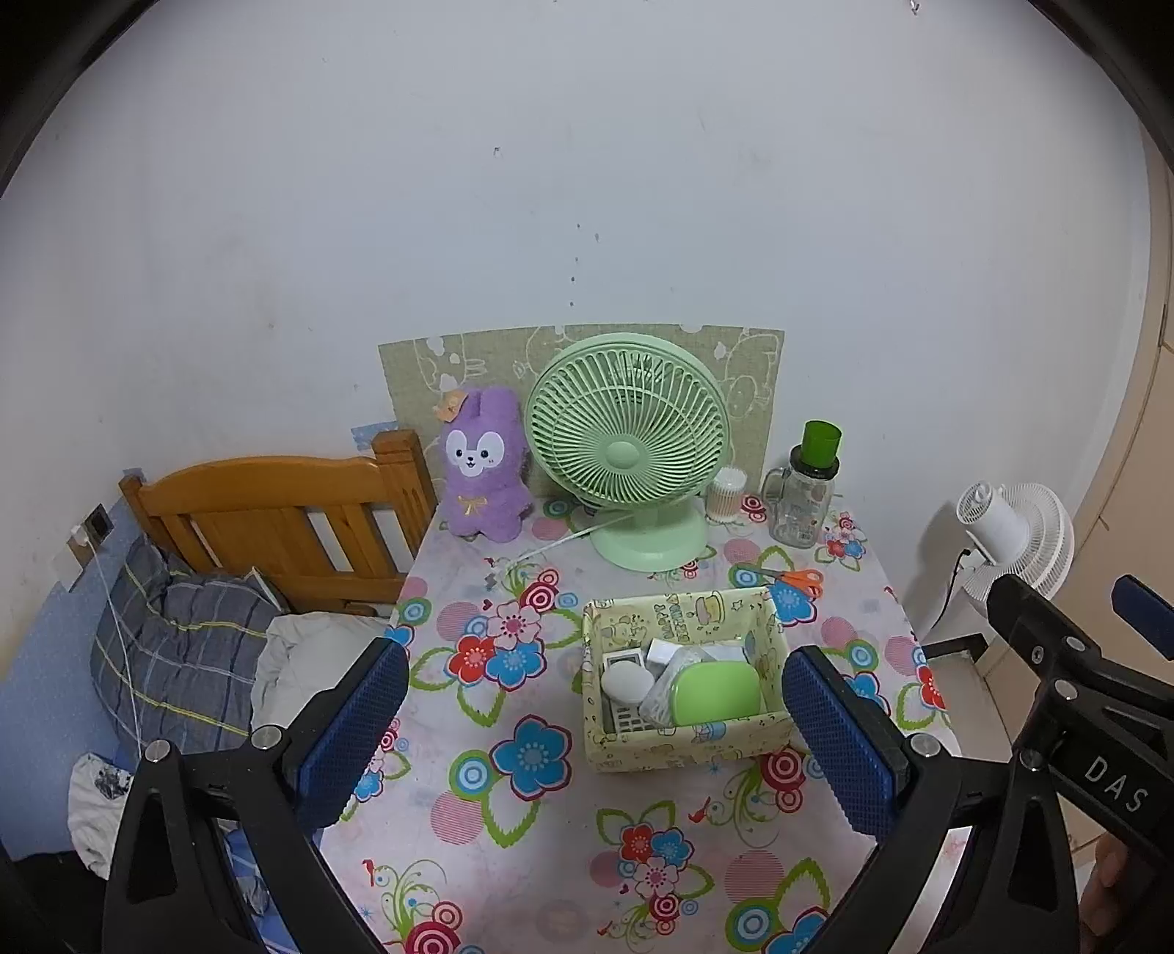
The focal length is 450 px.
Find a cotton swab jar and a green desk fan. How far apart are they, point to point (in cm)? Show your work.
Cotton swab jar: at (727, 496), depth ≈ 65.6 cm
Green desk fan: at (632, 448), depth ≈ 44.5 cm
Offset in the image plane ≈ 16.7 cm
Depth offset = 65.6 - 44.5 = 21.1 cm
Total distance = √(offset in the image plane² + depth offset²) = √(16.7² + 21.1²) = 26.9 cm
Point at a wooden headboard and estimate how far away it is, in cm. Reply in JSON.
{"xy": [279, 514], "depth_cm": 75.7}
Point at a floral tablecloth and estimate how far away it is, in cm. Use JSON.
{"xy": [558, 867], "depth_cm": 32.1}
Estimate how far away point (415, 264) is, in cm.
51.8
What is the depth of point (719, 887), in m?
0.292
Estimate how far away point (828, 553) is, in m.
0.617
